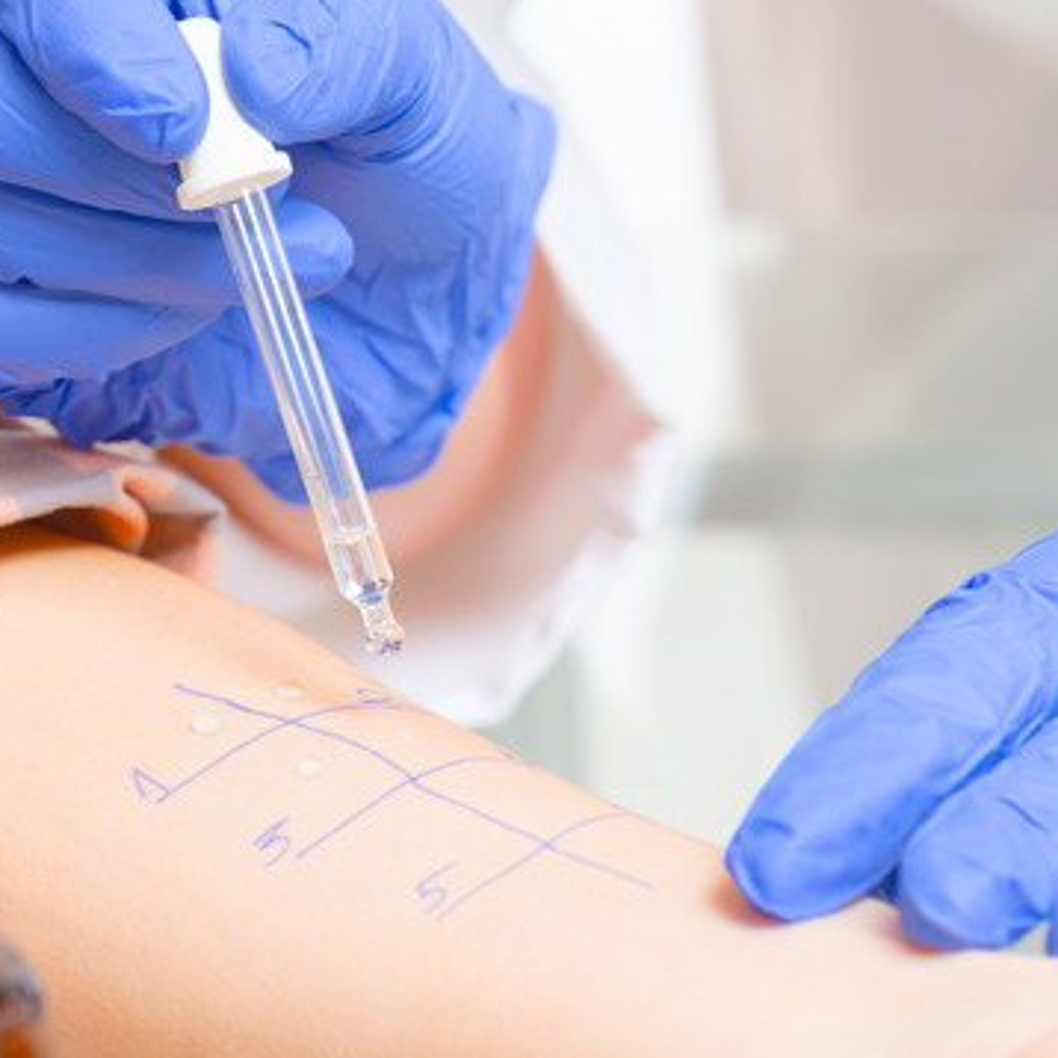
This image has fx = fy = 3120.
* **max dimension of the glass dropper:** 11.5cm
